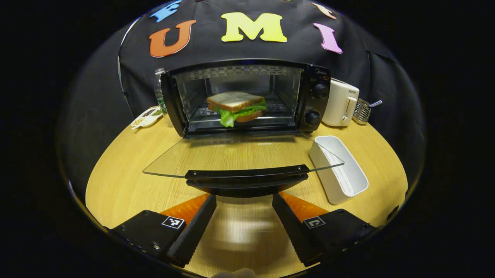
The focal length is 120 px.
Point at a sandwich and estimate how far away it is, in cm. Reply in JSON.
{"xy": [239, 106], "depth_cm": 24.0}
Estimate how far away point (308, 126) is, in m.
0.261
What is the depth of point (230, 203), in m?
0.170
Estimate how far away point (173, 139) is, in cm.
30.3
